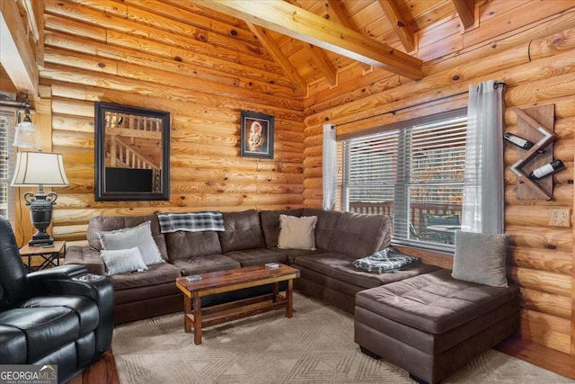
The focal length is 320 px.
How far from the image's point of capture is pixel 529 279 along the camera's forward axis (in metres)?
2.68

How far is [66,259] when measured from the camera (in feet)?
9.09

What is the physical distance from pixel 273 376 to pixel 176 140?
3061 mm

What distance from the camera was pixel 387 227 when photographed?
3.63 meters

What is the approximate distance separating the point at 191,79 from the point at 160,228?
77.9 inches

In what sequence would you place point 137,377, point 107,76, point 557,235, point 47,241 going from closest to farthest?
point 137,377
point 557,235
point 47,241
point 107,76

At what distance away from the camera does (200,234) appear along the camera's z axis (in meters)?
3.93

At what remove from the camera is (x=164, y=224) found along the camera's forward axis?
12.3ft

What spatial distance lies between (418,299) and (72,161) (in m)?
3.68

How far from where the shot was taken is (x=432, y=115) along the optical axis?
11.2 feet

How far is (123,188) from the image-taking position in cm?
377

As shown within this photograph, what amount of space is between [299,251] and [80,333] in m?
2.49

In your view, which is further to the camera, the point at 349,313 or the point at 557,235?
the point at 349,313

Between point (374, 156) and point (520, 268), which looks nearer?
point (520, 268)

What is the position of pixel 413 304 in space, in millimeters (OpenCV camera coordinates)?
(863, 768, 2201)

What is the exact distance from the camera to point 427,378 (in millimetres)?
1979

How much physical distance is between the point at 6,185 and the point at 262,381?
3236 mm

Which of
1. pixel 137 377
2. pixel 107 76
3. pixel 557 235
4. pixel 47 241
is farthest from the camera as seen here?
pixel 107 76

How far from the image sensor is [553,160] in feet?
8.36

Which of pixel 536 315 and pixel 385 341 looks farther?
pixel 536 315

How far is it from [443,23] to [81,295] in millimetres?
4055

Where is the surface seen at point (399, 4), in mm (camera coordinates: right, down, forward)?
(1190, -1988, 3424)

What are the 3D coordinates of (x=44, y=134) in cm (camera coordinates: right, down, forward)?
(-254, -60, 337)
